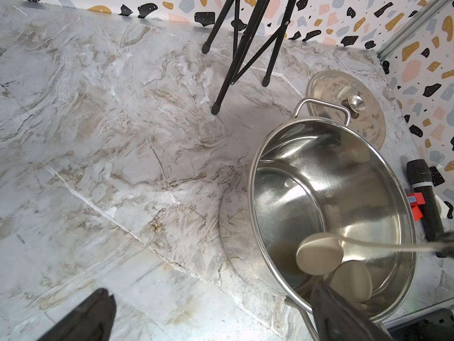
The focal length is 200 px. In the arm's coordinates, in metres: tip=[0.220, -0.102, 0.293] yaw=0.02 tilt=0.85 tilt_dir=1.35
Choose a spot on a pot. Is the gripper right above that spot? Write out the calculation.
Pot: at (318, 182)
Where the gripper would land: (171, 271)
Error right in the image ≈ 0.300 m
Error up in the image ≈ 0.163 m
Image right, in the arm's axes = (cos(yaw), sin(yaw)) = (cos(0.02), sin(0.02)) = (1.000, 0.020)
Image up, in the arm's axes = (-sin(yaw), cos(yaw)) = (-0.020, 1.000)
Move = error right × image right + error up × image up = 0.300 × (1.000, 0.020) + 0.163 × (-0.020, 1.000) = (0.297, 0.169) m
Goal = tip + move = (0.220, -0.102) + (0.297, 0.169) = (0.517, 0.067) m
Length of the move = √(0.297² + 0.169²) = 0.342 m
Lined up (within 0.02 m)? 0.342 ≥ 0.02, so no
